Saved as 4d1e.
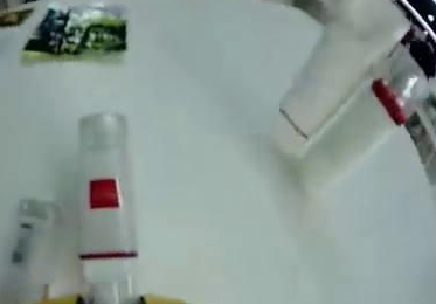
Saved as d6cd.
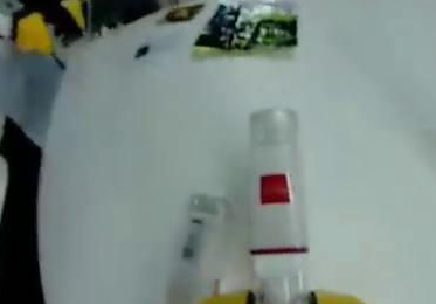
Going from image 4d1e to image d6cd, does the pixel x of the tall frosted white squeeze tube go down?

no

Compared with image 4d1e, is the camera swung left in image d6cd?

yes

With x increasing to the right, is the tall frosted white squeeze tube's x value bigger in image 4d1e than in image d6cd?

no

